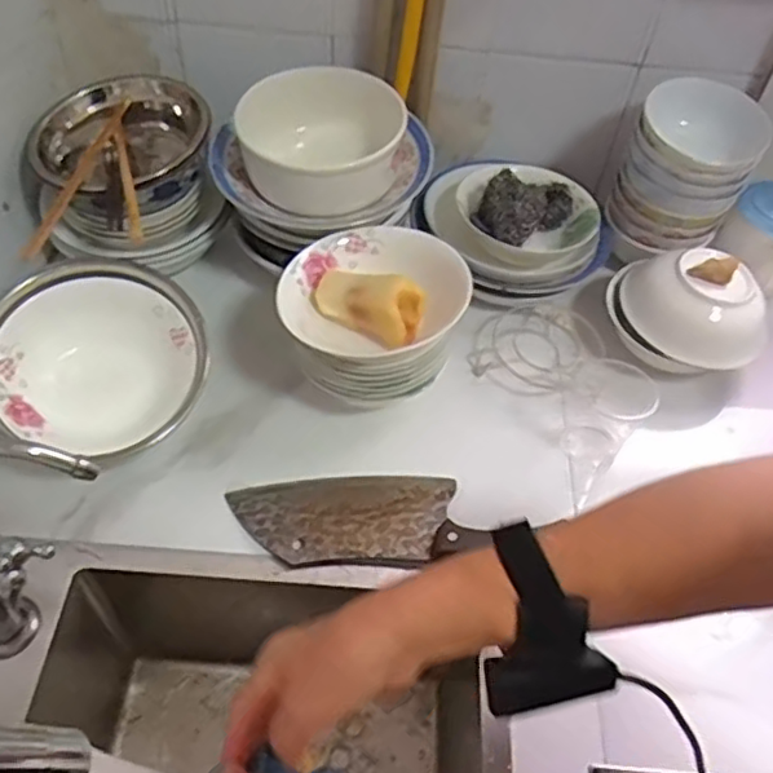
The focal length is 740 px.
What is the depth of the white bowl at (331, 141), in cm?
68.0
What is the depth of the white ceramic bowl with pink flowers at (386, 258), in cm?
60.9
